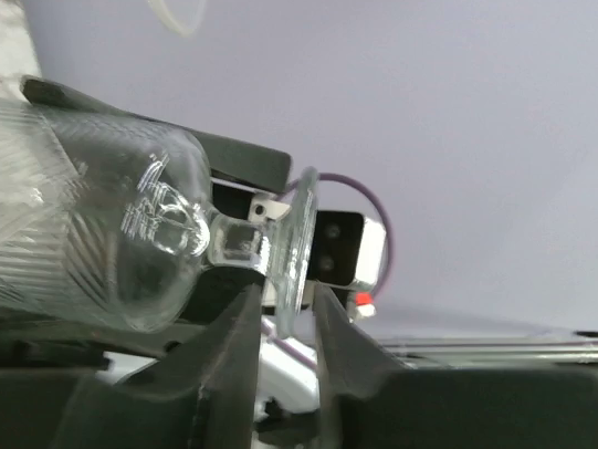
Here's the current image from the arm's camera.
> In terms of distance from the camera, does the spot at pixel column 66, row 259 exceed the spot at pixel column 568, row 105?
nope
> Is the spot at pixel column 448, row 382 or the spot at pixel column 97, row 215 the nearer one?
the spot at pixel column 448, row 382
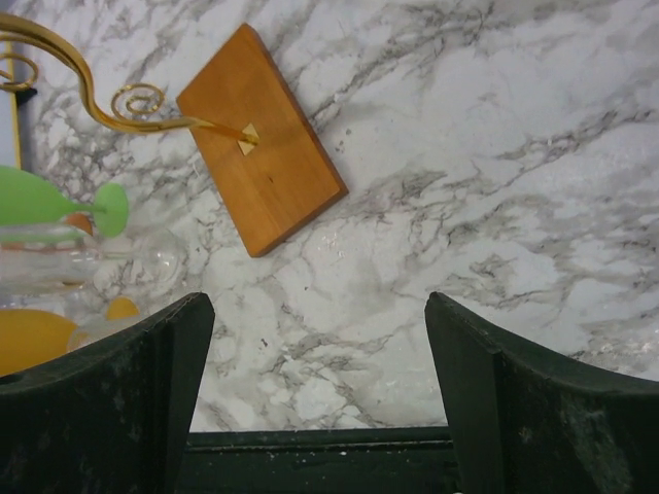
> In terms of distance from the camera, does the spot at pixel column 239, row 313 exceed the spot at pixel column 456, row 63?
yep
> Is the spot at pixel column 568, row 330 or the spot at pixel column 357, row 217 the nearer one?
the spot at pixel column 568, row 330
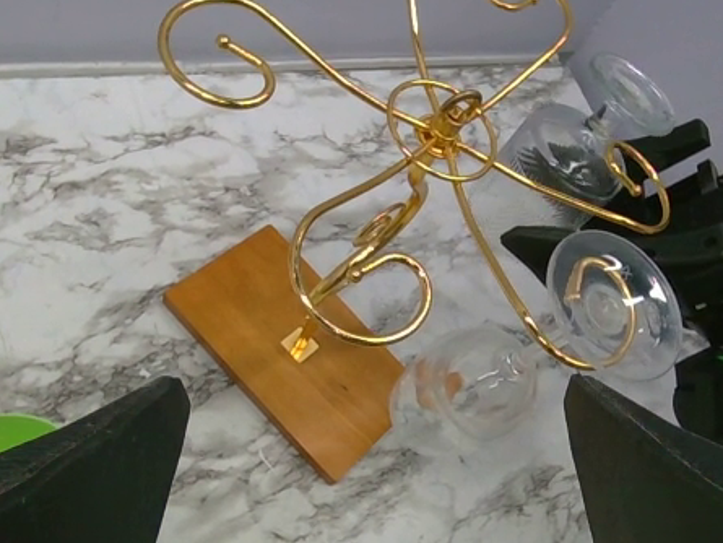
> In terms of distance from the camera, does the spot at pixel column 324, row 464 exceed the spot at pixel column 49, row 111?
nope
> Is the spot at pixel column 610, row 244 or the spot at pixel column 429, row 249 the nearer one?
the spot at pixel column 610, row 244
